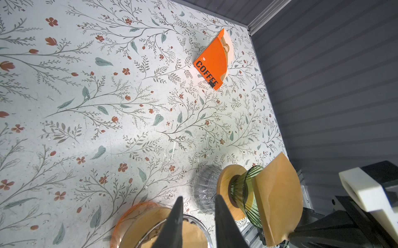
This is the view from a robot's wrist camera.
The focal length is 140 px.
gripper-frame up/down to the orange COFFEE filter box at pixel (x=212, y=62)	Up by 5.7 cm.
forward gap from the fingertips along the approach axis to the orange COFFEE filter box at pixel (x=212, y=62)	37.5 cm.
the orange COFFEE filter box at pixel (x=212, y=62) sideways correction	Right by 4.3 cm.
